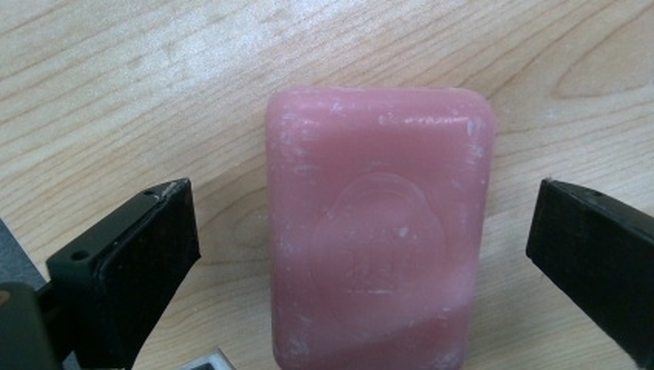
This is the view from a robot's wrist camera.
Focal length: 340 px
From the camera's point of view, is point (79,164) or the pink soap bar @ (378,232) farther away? Point (79,164)
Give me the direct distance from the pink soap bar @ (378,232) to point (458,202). About 1.9 centimeters
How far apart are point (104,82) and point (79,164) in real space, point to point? About 2.8 centimeters
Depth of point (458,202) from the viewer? About 7.5 centimeters
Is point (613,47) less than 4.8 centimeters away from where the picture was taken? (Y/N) N
